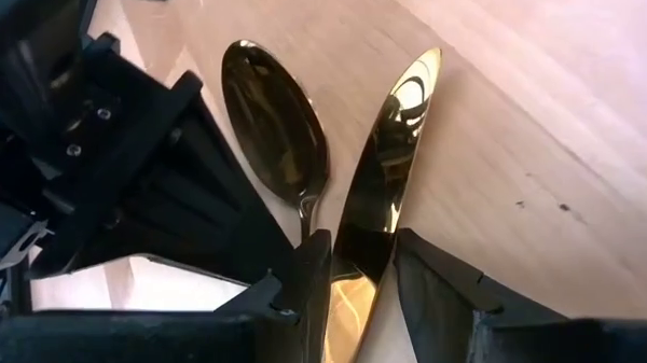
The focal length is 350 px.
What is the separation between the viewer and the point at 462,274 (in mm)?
73

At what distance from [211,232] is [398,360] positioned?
7.4 cm

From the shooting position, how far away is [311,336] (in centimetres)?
7.4

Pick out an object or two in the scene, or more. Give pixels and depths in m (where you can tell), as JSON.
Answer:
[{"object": "gold spoon", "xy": [274, 119]}, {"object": "gold knife", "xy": [376, 175], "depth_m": 0.109}]

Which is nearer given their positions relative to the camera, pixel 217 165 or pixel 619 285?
pixel 619 285

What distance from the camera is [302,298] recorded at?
6.4 cm

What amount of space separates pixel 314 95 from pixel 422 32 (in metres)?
0.046

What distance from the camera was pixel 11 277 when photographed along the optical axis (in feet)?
1.441

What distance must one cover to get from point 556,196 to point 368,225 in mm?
51

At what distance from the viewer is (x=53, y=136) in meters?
0.100

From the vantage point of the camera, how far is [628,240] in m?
0.074

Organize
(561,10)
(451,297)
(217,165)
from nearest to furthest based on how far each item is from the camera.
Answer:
(451,297) < (561,10) < (217,165)

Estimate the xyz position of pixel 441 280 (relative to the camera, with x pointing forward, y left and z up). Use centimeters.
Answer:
(7.0, -2.4, -2.0)

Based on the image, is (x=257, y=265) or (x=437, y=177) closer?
(x=437, y=177)

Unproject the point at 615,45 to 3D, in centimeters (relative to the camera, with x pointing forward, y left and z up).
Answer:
(7.9, -6.5, 3.0)

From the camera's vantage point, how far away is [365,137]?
4.76 inches

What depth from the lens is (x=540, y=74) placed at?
0.087 metres

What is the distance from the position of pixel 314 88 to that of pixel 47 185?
0.095 meters
